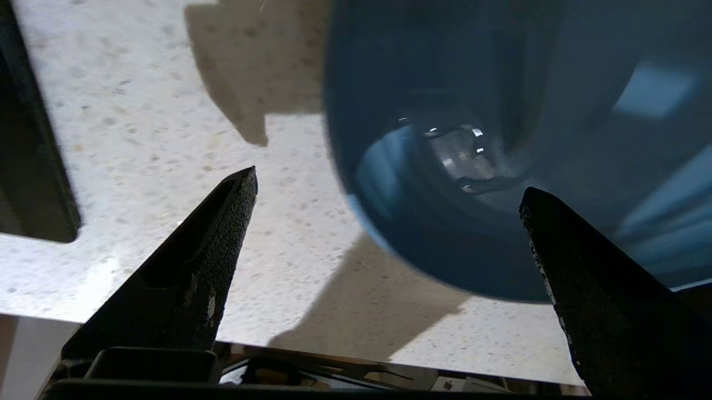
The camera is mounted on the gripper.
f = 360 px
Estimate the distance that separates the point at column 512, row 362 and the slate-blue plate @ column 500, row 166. 22.8 centimetres
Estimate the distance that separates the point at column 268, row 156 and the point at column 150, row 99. 4.5 centimetres
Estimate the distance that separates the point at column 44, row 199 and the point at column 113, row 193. 2.6 centimetres
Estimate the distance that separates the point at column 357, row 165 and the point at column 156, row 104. 7.3 centimetres
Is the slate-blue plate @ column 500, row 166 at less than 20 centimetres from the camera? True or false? True
